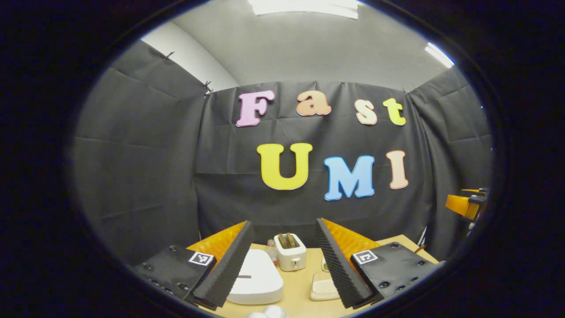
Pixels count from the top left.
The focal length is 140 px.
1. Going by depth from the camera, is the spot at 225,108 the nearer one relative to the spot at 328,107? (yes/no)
No.
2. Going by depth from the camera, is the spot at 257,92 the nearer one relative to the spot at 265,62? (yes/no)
Yes.
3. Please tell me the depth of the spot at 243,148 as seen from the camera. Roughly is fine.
70 centimeters.
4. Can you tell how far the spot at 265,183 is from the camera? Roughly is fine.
67 centimeters.
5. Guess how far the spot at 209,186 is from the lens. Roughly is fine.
71 centimeters.
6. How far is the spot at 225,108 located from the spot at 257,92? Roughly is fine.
22 centimeters.
